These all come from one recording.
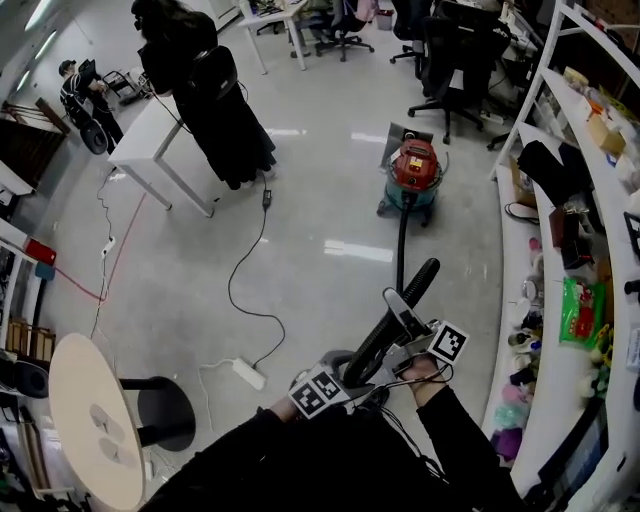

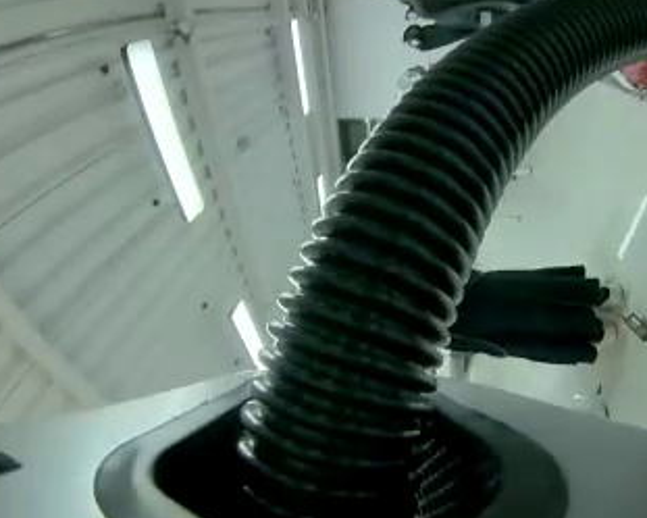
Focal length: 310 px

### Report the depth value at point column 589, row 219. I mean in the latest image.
4.7 feet

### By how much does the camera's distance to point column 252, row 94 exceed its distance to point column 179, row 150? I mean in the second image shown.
4.7 feet

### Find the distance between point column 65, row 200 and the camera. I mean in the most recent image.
5.2 feet

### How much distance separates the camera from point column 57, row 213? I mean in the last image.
5.1 feet

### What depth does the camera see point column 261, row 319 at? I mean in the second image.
13.4 feet

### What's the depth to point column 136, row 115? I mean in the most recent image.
6.4 feet

